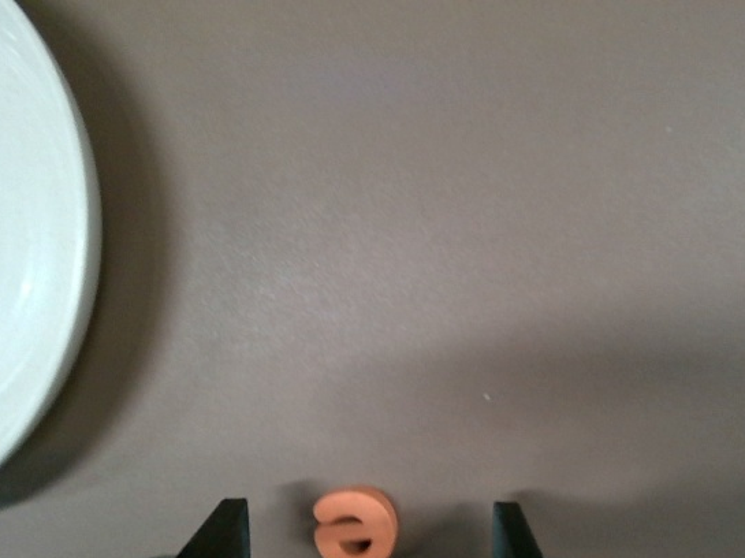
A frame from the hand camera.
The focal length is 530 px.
Do you need to move left to be aligned with the nearby cream plate near (11, 260)?
[1] No [2] Yes
Answer: 2
Is the gripper going to be short of the nearby cream plate near (11, 260) even after moving 6 centimeters in the direction it points?
[1] Yes [2] No
Answer: 2
vertical gripper-frame offset to the nearby cream plate near (11, 260)?
[1] up by 8.1 centimeters [2] down by 8.1 centimeters
Answer: 1
